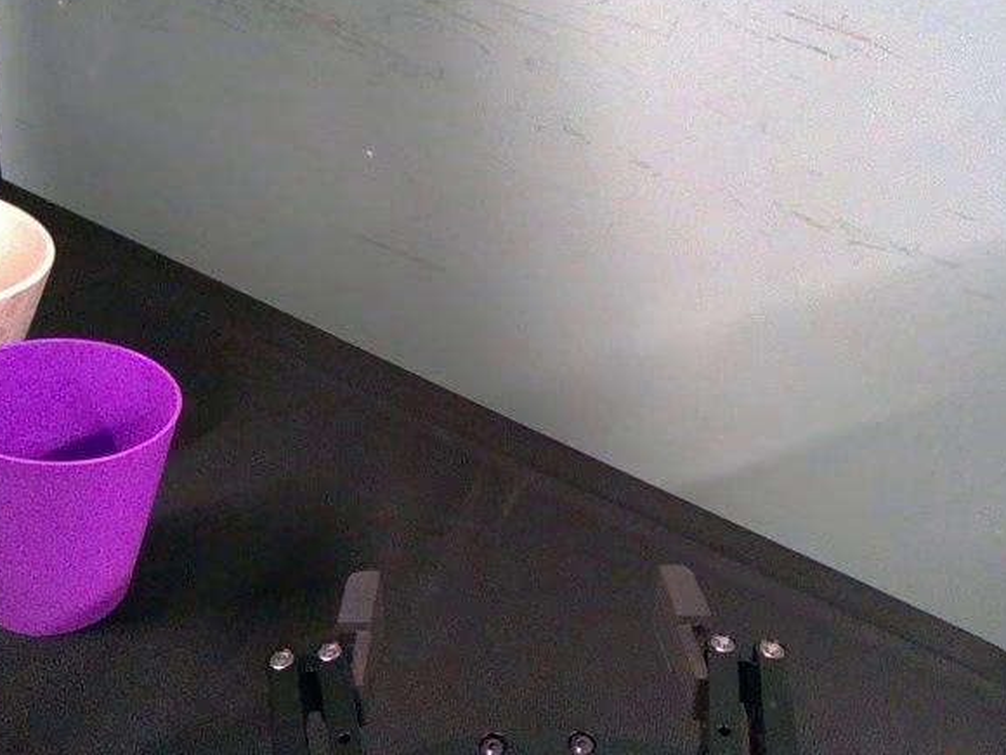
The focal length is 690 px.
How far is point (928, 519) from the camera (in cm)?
66.8
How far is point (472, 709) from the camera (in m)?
0.264
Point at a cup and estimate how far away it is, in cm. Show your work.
Pixel: (59, 426)
Edge pixels: (43, 340), (108, 612)
Span in pixels = √((108 - 43)² + (612 - 340)²) = 280 px
Physical span ≈ 9.7 cm
Depth = focal length × physical span / span in pixels = 690 × 9.7 / 280 = 23.9 cm
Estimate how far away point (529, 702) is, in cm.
27.3
